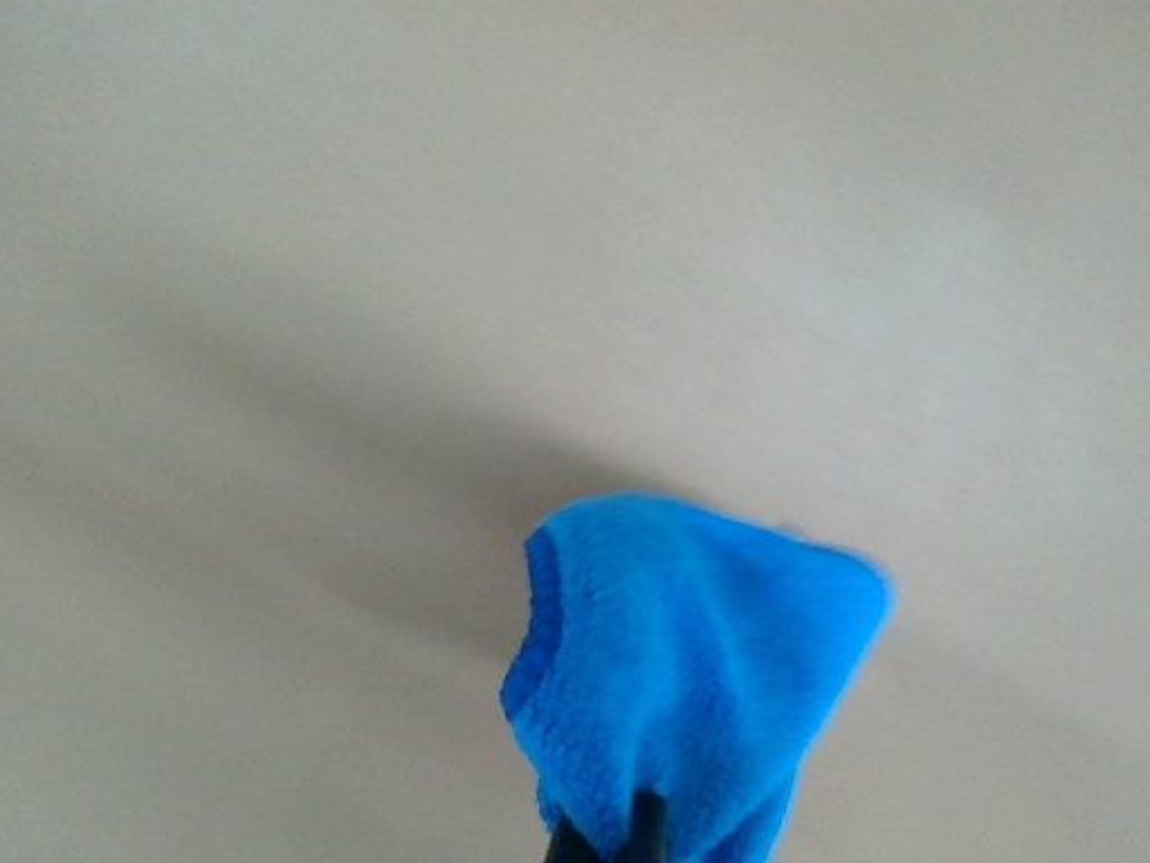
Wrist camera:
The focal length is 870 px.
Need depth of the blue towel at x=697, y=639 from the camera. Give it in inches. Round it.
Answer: Somewhere near 7 in.
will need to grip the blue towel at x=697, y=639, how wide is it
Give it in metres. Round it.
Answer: The blue towel at x=697, y=639: about 0.06 m.
